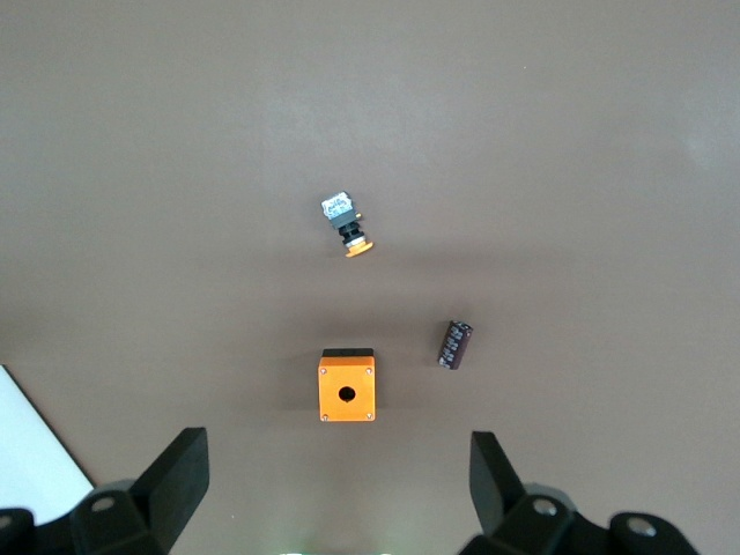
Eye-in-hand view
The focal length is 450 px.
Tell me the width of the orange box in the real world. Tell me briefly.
Probably around 71 mm.
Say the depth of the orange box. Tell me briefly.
573 mm.
